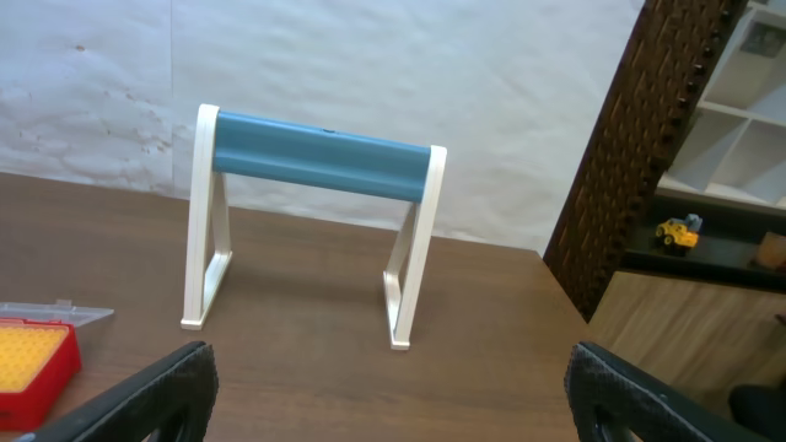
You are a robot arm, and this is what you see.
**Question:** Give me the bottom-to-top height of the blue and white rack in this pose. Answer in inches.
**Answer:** Approximately 10.6 inches.

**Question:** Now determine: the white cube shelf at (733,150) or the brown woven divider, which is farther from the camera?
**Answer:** The white cube shelf.

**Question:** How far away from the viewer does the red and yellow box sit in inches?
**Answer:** Approximately 15.3 inches.

